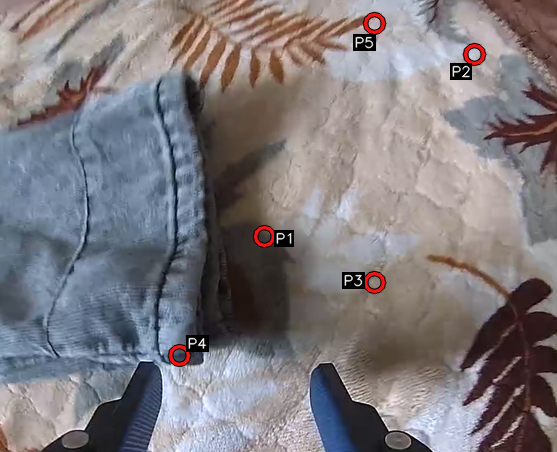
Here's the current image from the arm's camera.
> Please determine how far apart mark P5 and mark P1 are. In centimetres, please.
19.4 centimetres
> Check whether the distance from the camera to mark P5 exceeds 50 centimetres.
No
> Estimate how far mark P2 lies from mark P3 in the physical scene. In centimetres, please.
19.2 centimetres
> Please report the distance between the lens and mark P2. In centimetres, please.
21.3 centimetres
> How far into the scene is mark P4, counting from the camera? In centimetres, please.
12.5 centimetres
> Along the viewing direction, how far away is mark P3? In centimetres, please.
14.8 centimetres
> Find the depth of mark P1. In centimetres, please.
16.5 centimetres
